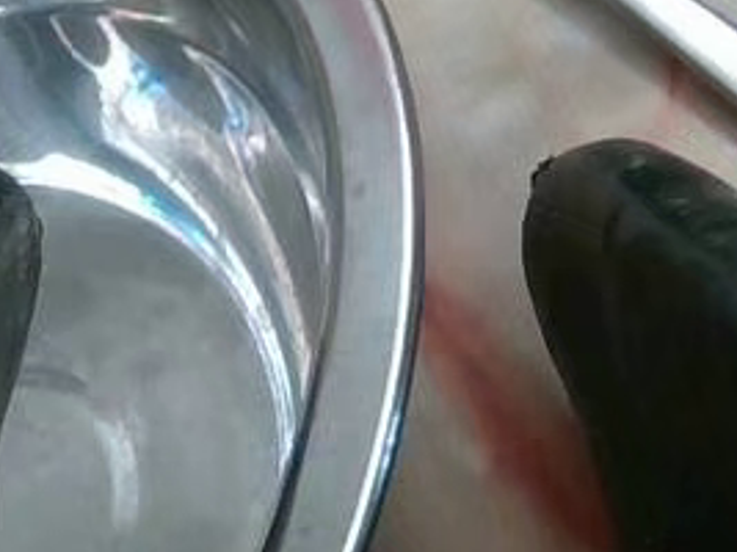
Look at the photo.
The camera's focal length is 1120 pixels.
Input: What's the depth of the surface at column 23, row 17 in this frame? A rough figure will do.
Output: 14 centimetres
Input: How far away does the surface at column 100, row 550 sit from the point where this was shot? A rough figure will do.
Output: 12 centimetres
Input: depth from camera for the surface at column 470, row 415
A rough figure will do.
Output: 11 centimetres
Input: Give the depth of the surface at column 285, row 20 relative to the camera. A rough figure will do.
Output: 11 centimetres
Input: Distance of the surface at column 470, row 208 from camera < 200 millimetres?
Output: Yes
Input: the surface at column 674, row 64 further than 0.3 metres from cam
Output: No
